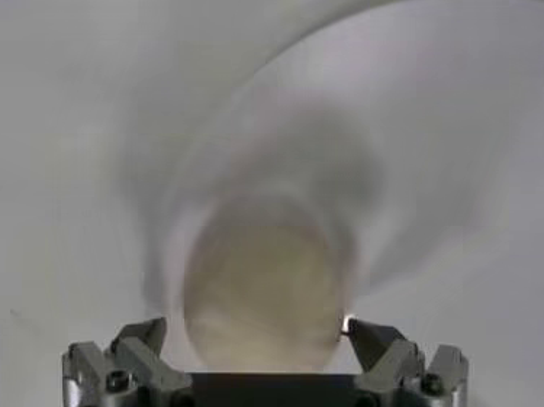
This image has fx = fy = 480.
Roughly how far is the spot at (9, 26) from the spot at (528, 233) in the actual scene? Round it.
=> 12 inches
Distance of the spot at (9, 375) relative to the spot at (301, 259)? Round it.
=> 7 inches
What depth does the camera see the spot at (306, 142) at? Round it.
=> 10 inches
What is the distance between the camera and the spot at (9, 26)? Round it.
=> 10 inches
Length of the straight line joining the spot at (306, 142) and the spot at (83, 178)? Round it.
=> 5 inches
Could you estimate how far the spot at (492, 51) is from the camera? Round it.
=> 9 inches
I'd like the distance from the camera to the spot at (528, 233). Round it.
=> 10 inches
